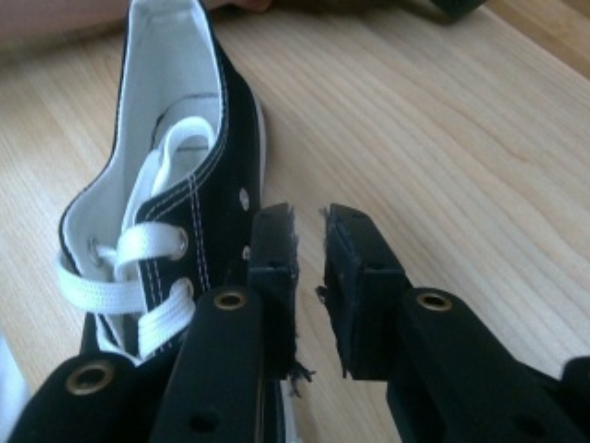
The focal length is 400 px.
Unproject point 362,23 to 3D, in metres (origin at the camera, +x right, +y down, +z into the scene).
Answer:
(0.039, -0.117, 0.239)

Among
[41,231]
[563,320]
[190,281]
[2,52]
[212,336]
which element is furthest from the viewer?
[2,52]

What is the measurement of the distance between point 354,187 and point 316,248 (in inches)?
1.48

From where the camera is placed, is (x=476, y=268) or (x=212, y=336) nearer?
(x=212, y=336)

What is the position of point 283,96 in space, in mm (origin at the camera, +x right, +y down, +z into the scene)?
(-7, -70, 225)

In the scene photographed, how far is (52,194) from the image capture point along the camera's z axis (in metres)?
0.210

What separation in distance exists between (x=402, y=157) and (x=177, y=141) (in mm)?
114

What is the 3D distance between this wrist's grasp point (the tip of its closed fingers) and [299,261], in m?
0.082

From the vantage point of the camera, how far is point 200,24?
0.500 ft

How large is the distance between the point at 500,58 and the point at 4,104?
11.40 inches

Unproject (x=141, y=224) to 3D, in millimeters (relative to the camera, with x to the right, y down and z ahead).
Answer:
(-42, 1, 108)

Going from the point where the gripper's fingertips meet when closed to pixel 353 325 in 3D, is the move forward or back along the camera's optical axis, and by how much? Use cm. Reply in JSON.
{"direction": "back", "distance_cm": 3.3}

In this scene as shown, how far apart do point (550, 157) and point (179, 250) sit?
18.9cm

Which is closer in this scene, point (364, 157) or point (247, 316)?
point (247, 316)

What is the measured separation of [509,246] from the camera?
7.63 inches

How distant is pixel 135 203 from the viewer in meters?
0.135

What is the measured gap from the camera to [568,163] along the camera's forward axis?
0.206m

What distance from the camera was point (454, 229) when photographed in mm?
197

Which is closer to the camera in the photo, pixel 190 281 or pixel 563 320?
pixel 190 281

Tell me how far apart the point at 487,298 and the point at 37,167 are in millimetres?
242

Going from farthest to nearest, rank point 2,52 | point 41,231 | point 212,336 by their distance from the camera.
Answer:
point 2,52 → point 41,231 → point 212,336

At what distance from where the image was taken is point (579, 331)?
0.181m

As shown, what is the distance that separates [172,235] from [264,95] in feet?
0.449

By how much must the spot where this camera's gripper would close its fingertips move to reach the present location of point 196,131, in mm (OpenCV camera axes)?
(-42, -43, 50)

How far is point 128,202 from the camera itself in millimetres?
135

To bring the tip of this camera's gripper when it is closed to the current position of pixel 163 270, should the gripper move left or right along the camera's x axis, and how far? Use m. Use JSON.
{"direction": "left", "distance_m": 0.039}

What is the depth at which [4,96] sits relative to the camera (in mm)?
232
